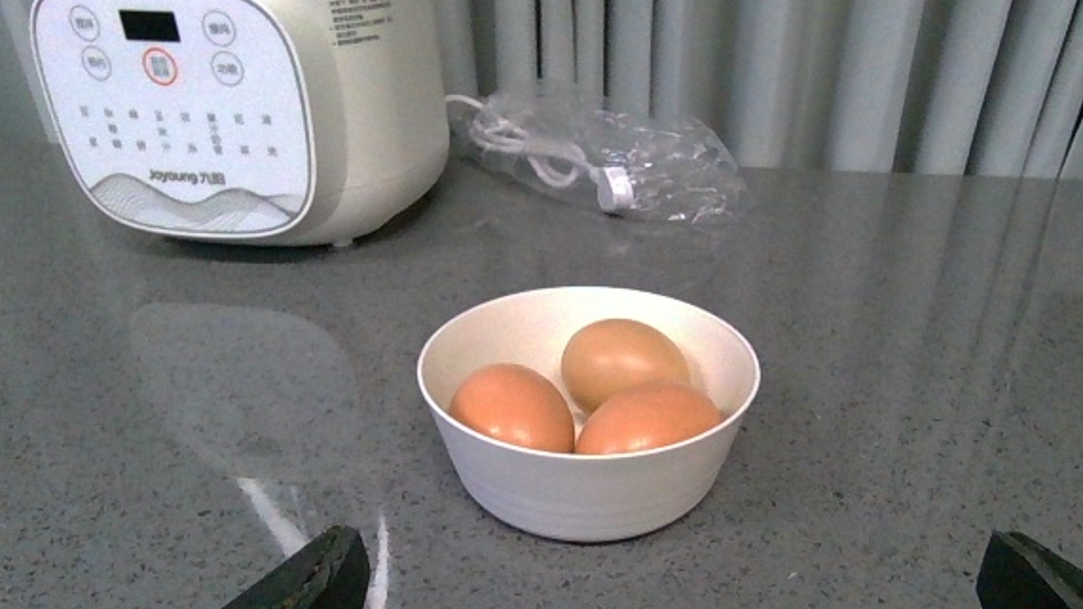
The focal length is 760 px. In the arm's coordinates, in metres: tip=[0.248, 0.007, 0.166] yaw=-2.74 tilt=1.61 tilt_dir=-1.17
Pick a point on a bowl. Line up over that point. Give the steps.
Bowl: pixel (562, 496)
Going straight down, the gripper lands: below the image
Offset right in the image: about -0.021 m
Offset up in the image: about 0.112 m
Image right, in the arm's axes = (cos(yaw), sin(yaw)) = (cos(-2.74), sin(-2.74)) = (-0.920, -0.391)
Image up, in the arm's axes = (-sin(yaw), cos(yaw)) = (0.391, -0.920)
Move = offset right * image right + offset up * image up = -0.021 * (-0.920, -0.391) + 0.112 * (0.391, -0.920) = (0.063, -0.095) m
New position = tip + move = (0.248, 0.007) + (0.063, -0.095) = (0.311, -0.088) m
Length of the move = sqrt(0.063^2 + (-0.095)^2) = 0.114 m
Already lined up (within 0.02 m)? 0.114 >= 0.02, so no
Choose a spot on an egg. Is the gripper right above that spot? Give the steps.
Egg: pixel (507, 401)
Going straight down, the gripper lands: below the image
Offset right in the image: about -0.040 m
Offset up in the image: about 0.143 m
Image right, in the arm's axes = (cos(yaw), sin(yaw)) = (cos(-2.74), sin(-2.74)) = (-0.920, -0.391)
Image up, in the arm's axes = (-sin(yaw), cos(yaw)) = (0.391, -0.920)
Move = offset right * image right + offset up * image up = -0.040 * (-0.920, -0.391) + 0.143 * (0.391, -0.920) = (0.093, -0.116) m
New position = tip + move = (0.248, 0.007) + (0.093, -0.116) = (0.341, -0.109) m
Length of the move = sqrt(0.093^2 + (-0.116)^2) = 0.149 m
Lined up (within 0.02 m)? 0.149 >= 0.02, so no
